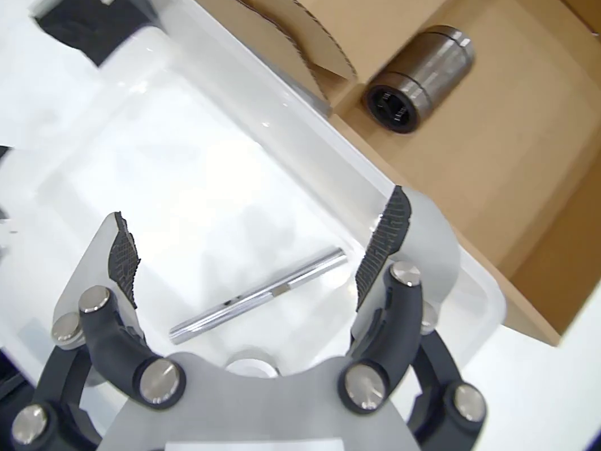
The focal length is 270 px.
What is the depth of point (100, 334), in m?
0.07
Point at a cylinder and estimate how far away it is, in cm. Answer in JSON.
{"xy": [438, 58], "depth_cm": 19.4}
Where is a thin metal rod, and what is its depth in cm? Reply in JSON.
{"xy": [249, 300], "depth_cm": 22.3}
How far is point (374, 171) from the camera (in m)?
0.14
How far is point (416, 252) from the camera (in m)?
0.08
